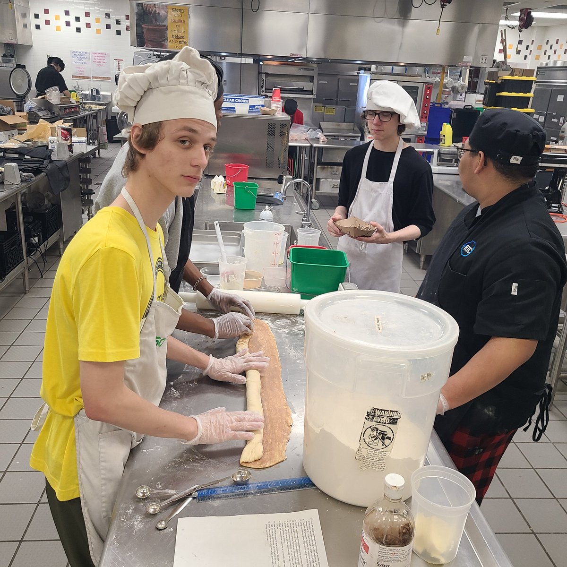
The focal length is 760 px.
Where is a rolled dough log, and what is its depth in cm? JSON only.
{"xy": [266, 402], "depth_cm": 198.9}
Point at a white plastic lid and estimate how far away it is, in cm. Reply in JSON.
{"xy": [381, 323], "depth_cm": 160.9}
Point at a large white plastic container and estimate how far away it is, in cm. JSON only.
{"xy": [371, 388], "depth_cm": 151.0}
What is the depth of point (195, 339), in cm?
235.7
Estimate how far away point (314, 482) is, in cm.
169.5
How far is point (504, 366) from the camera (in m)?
1.99
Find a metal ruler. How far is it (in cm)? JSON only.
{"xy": [254, 488], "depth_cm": 168.9}
